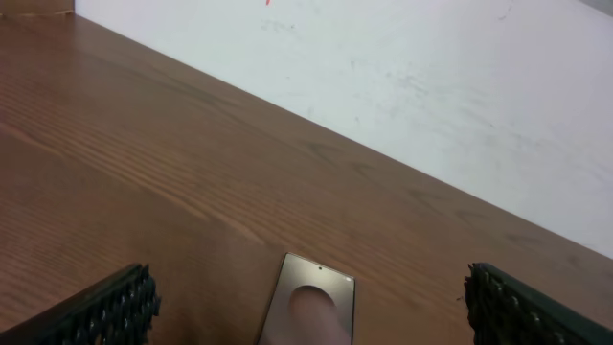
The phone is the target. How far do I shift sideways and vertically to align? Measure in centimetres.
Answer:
right 0.1, then down 15.7
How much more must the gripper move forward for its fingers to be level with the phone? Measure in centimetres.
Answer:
11.7
